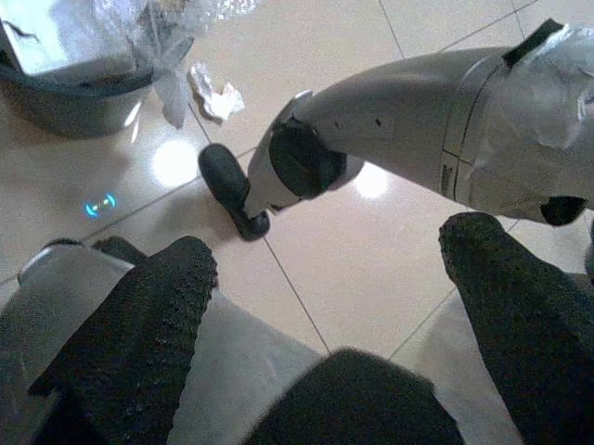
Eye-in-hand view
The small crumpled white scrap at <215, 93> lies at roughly sixty-three centimetres from the camera.
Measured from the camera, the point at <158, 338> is seven centimetres away.
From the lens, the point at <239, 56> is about sixty-five centimetres away.
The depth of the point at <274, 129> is thirty-seven centimetres.
